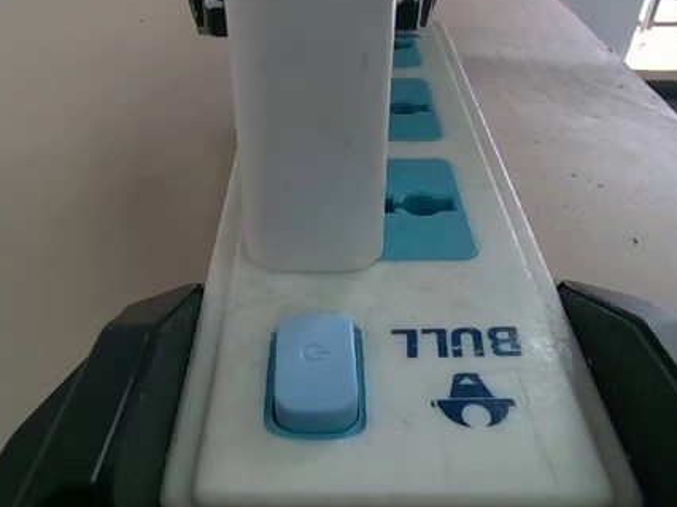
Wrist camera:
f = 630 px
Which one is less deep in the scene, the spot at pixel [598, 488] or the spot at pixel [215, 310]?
the spot at pixel [598, 488]
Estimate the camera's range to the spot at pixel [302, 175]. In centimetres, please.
roughly 9.2 cm
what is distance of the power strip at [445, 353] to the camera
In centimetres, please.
roughly 8.8 cm
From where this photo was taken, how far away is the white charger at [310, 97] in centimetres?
roughly 8.4 cm
